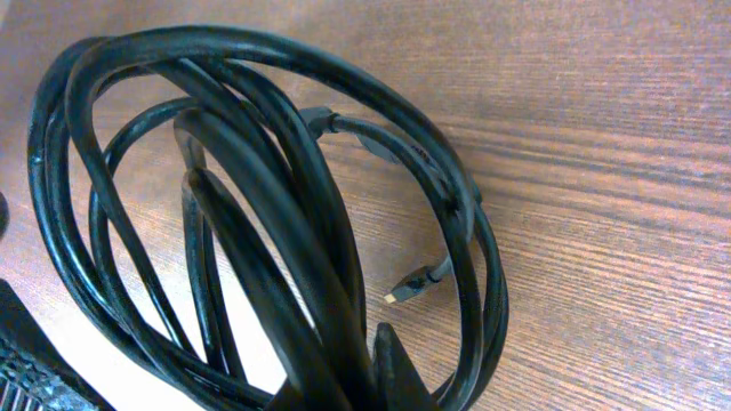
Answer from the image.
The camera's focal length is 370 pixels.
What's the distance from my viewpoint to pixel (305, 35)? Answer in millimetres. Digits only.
267

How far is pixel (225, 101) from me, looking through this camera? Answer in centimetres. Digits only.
8.6

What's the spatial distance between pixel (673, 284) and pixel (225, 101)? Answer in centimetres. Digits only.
16.6

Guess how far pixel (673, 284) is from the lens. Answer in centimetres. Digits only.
13.8

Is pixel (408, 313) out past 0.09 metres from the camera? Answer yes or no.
Yes

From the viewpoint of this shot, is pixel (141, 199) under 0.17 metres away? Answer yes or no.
No

